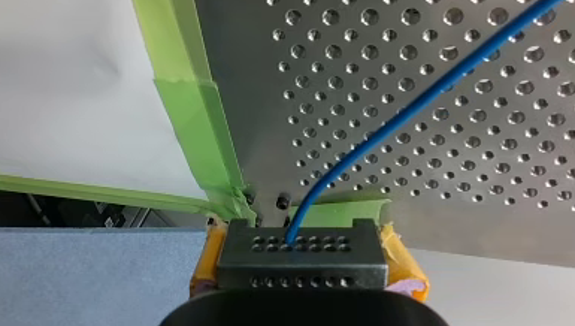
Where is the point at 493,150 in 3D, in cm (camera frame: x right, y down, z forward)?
(12.6, -0.8, 27.5)

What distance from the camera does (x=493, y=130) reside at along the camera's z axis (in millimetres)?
267

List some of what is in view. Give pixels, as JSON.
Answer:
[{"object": "grey perforated block", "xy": [303, 263]}]

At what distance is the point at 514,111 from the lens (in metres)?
0.25

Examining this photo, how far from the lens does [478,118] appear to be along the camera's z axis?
0.863 ft

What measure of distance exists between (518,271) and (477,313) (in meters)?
0.11

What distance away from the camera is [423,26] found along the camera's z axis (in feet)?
0.76

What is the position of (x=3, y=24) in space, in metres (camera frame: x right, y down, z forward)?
(-0.192, -0.093, 0.310)

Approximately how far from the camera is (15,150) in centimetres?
41.8

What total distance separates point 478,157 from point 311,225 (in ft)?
0.46

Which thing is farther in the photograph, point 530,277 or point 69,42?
point 530,277

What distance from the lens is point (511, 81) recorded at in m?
0.24

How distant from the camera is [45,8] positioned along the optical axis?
289 mm

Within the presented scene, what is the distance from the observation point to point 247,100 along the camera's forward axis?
296 millimetres

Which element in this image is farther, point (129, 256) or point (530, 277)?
point (129, 256)

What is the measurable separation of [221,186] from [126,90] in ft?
0.34

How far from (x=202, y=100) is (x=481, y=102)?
0.574 feet
